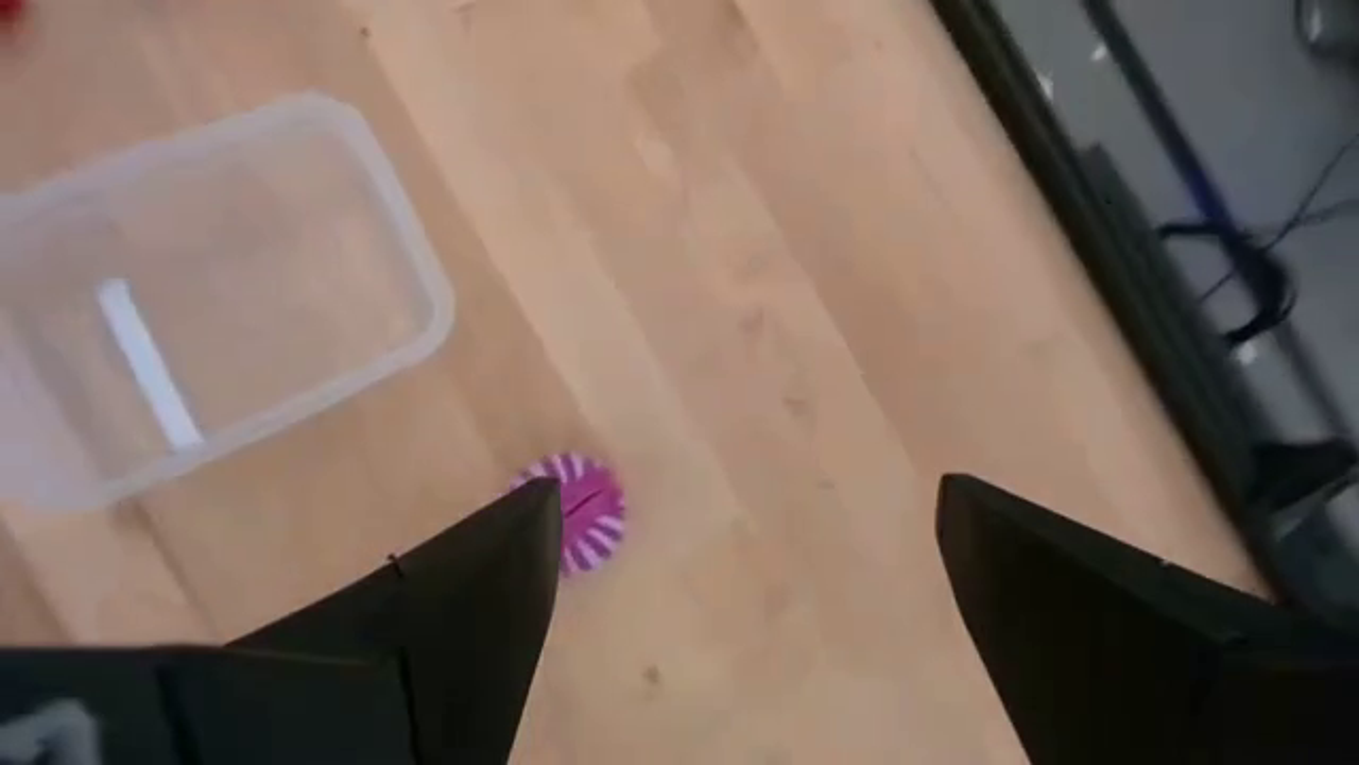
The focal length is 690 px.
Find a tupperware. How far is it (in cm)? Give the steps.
Pixel: (202, 300)
Edge pixels: (136, 145), (244, 444)
Size in the image = sqrt((244 - 136)^2 + (444 - 145)^2) = 318 px
True size ≈ 15.0 cm
Depth = focal length * true size / size in the image = 690 * 15.0 / 318 = 32.5 cm
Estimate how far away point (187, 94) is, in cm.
32.5
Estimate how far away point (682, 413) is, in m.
0.354
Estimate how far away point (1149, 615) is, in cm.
6.3
